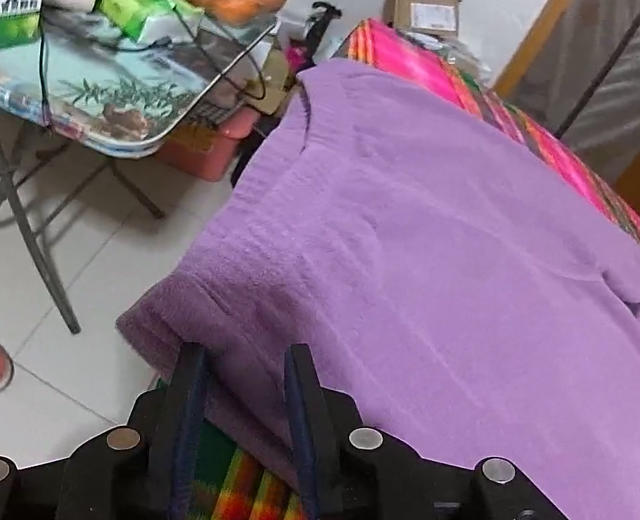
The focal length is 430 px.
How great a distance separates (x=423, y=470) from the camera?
3.00 inches

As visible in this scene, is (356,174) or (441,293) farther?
(356,174)

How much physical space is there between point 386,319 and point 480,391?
5.3cm

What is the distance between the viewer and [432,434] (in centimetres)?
14.4

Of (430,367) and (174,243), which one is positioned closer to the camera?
(430,367)

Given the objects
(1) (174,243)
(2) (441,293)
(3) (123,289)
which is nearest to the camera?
(2) (441,293)

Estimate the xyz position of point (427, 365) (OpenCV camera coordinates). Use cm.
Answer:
(4.2, 4.0, 16.1)

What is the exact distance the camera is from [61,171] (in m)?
0.995

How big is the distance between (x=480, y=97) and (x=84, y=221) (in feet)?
2.984

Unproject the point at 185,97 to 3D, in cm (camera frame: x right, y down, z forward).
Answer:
(-14.8, -18.4, 44.7)

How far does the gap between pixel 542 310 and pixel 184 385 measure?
0.204m

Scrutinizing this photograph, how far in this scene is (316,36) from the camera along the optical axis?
1.262m

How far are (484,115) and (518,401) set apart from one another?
0.392 meters

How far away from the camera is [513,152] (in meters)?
0.363

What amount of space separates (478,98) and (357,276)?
0.454 meters

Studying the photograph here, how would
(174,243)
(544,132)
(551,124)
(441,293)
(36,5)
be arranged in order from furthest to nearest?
(551,124) → (174,243) → (544,132) → (36,5) → (441,293)

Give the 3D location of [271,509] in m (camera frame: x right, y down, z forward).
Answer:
(-0.012, 0.074, 0.113)

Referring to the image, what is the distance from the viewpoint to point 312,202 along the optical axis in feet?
0.609

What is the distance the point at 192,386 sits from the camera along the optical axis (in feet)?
0.305

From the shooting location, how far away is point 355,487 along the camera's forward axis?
0.073 metres

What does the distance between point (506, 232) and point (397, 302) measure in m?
0.121

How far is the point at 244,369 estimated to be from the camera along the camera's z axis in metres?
0.124

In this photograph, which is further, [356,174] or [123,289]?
[123,289]
